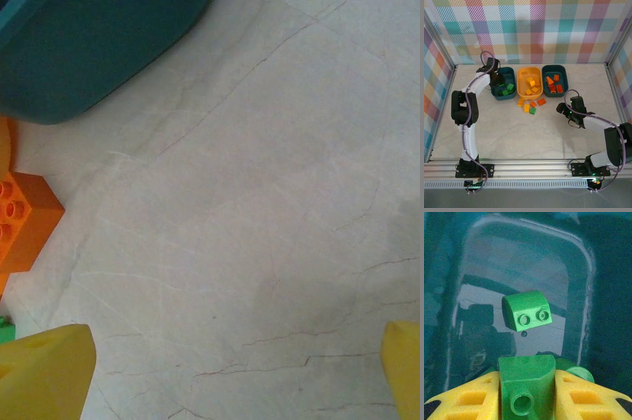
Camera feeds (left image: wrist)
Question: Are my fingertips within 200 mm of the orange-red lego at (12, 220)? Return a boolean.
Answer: true

